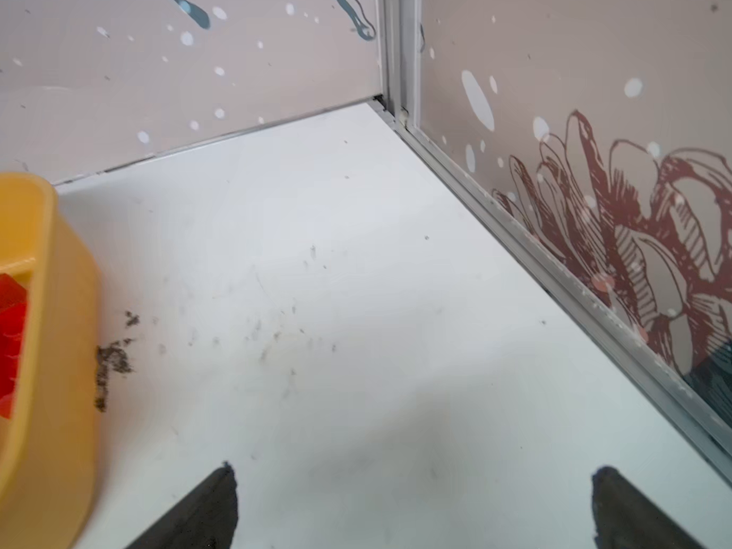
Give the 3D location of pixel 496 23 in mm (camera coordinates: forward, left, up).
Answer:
(291, -111, 198)

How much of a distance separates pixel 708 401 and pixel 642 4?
0.252 m

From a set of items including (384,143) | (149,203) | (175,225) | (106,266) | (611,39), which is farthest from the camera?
(384,143)

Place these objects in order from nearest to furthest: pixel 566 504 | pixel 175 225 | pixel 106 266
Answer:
pixel 566 504
pixel 106 266
pixel 175 225

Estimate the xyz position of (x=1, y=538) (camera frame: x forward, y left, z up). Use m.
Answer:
(0.148, 0.130, -0.090)

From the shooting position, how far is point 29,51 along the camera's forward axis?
1.145 ft

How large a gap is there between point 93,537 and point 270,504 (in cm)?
8.2

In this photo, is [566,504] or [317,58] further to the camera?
[317,58]

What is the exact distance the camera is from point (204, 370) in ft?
0.784

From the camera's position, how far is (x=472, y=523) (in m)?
0.171

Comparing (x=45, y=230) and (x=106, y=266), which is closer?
(x=45, y=230)

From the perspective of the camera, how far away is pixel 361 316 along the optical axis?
0.253m

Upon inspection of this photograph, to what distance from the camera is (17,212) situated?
0.917 ft

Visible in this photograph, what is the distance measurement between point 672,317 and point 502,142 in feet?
0.667

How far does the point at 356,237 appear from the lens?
301 millimetres

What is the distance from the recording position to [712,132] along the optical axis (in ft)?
0.563

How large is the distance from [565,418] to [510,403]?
3.2 cm

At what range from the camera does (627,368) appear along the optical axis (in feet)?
0.682

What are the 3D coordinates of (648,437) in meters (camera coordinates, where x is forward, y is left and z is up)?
(0.182, -0.162, -0.087)

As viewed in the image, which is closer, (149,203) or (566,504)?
(566,504)

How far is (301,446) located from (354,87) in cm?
40.9

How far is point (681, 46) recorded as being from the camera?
0.173 metres

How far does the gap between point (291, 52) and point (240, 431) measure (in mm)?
376
